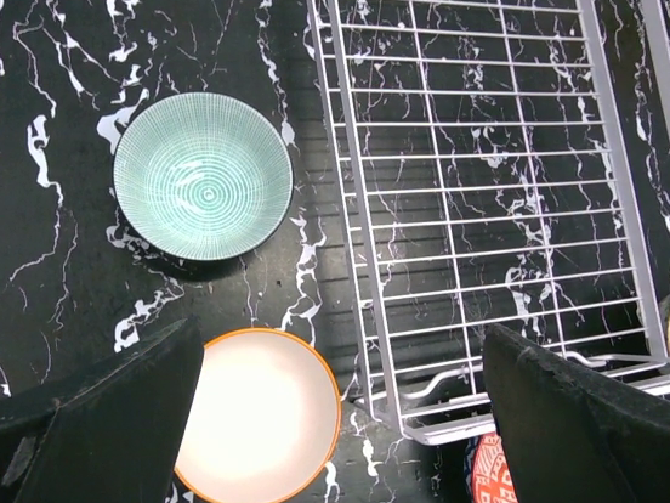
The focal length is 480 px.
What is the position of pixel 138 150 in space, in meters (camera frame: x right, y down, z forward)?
(-0.126, -0.065, 0.310)

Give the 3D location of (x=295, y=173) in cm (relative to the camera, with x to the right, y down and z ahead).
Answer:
(-3.1, -6.2, 38.3)

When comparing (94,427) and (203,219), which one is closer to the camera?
(94,427)

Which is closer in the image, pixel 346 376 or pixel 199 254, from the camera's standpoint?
pixel 199 254

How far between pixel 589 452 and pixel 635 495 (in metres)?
0.013

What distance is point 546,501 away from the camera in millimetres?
96

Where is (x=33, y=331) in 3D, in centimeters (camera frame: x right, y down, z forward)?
(-20.4, 5.4, 32.1)

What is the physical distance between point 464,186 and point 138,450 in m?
0.368

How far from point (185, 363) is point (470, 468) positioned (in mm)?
269

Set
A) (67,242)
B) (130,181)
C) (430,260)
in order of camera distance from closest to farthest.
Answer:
(130,181) → (67,242) → (430,260)

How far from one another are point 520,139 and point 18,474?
45.7 centimetres

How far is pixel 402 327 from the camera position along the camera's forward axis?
1.267 feet

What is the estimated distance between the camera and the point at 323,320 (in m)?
0.371

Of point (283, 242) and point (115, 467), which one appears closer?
point (115, 467)

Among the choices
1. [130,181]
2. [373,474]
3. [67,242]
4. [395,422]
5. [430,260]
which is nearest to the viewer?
[395,422]

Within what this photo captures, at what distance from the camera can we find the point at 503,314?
0.411 meters

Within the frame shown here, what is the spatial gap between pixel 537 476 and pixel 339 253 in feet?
0.948

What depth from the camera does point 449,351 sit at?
1.289 ft

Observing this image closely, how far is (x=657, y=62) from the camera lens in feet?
1.201

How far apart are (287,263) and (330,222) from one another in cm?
4.8

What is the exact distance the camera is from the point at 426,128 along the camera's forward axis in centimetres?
42.0

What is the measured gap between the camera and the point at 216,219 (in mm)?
346

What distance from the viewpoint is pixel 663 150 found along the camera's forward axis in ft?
1.598
